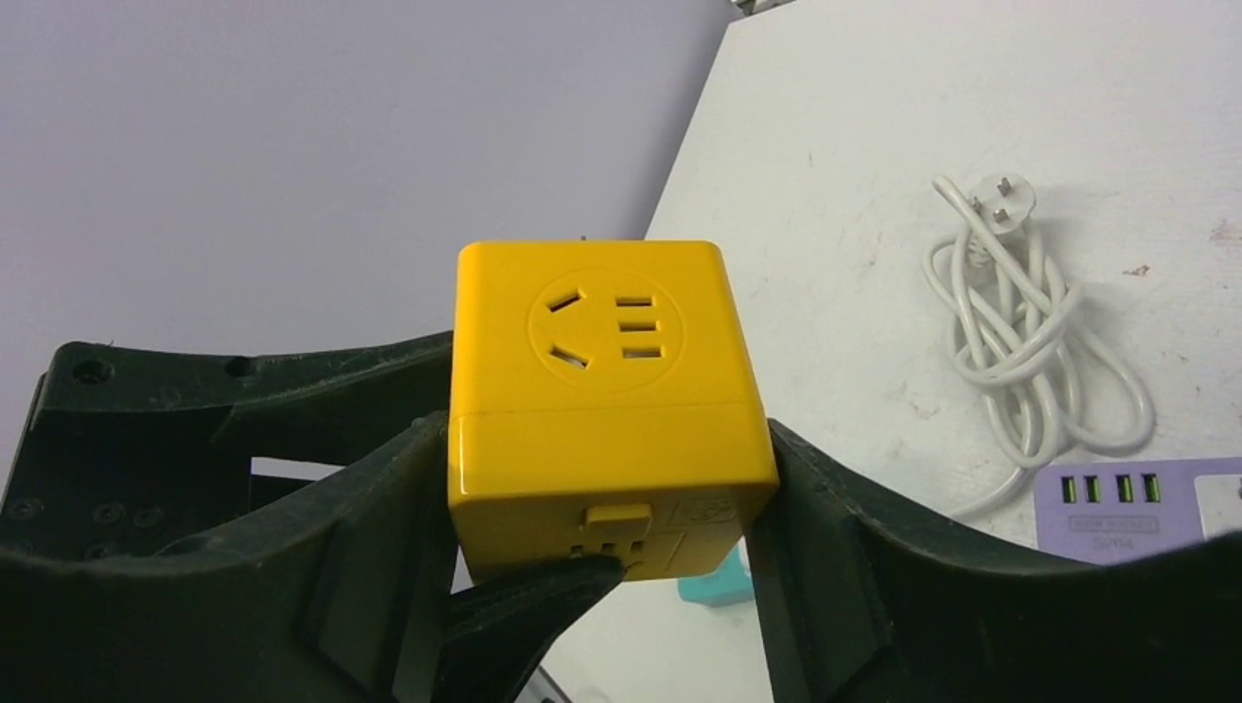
[request] Output the position of the purple power strip relative to the camera: x, y, z in inches, axes x right, y down, z forward.
[reply] (8.7, 3.2, 11.3)
[request] Provide the 3D position vector of the white plug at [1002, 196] in the camera's frame, axes x right, y down, z forward, in inches.
[reply] (8.5, -3.4, 13.9)
[request] Could you estimate the x, y, z coordinates of the yellow cube socket relative to the camera? I'd like them in inches, and the axes are x right, y down, z forward.
[reply] (0.0, 0.7, 4.4)
